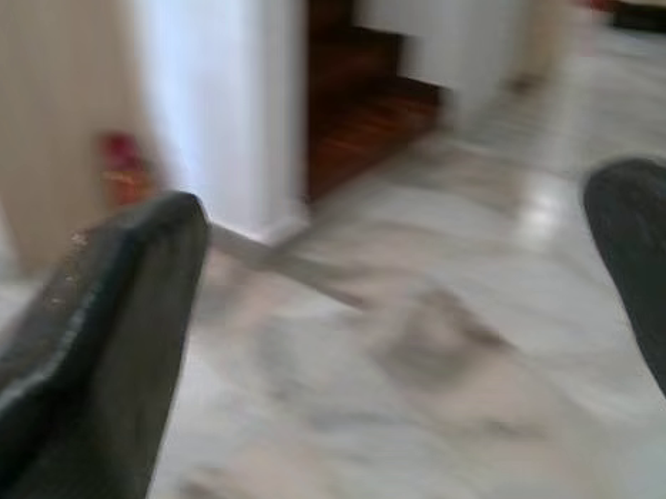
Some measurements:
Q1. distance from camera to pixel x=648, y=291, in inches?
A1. ~3.4 in

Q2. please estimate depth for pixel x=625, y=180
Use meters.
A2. ~0.090 m

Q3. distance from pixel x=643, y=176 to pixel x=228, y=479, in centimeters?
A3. ~93.4 cm

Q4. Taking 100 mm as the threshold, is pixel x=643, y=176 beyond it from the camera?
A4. no

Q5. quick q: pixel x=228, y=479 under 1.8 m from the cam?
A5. yes

